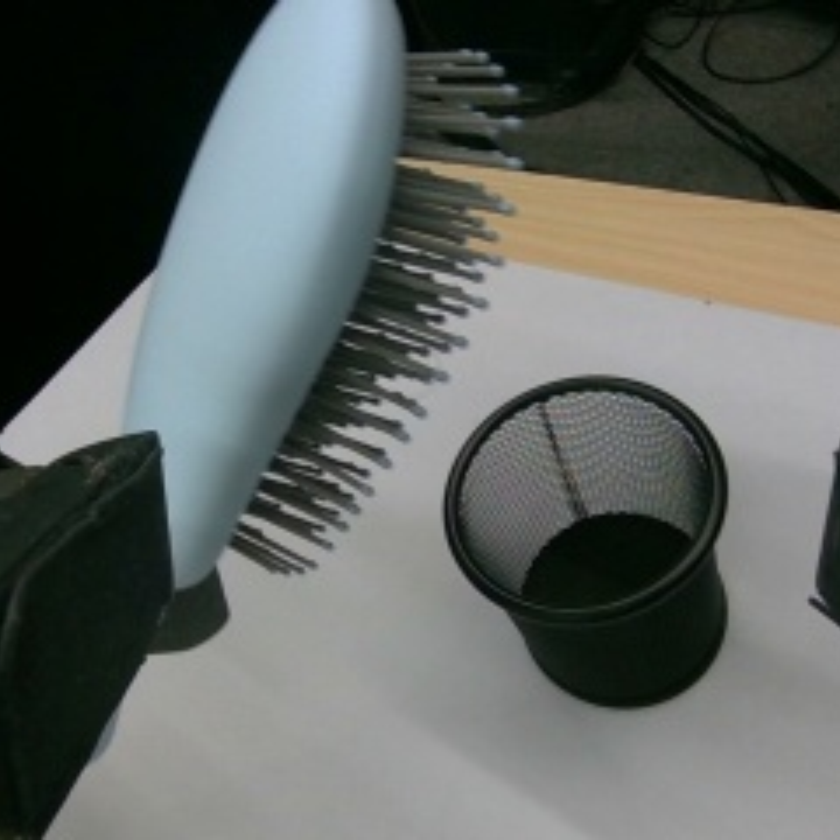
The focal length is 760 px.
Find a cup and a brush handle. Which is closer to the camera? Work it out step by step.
Cup: pixel (582, 498), depth ≈ 32.1 cm
Brush handle: pixel (271, 243), depth ≈ 10.6 cm
Compare the depths: 10.6 < 32.1
Closer: brush handle
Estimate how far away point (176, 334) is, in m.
0.123
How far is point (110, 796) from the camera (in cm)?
34.3
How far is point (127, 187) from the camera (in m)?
1.319
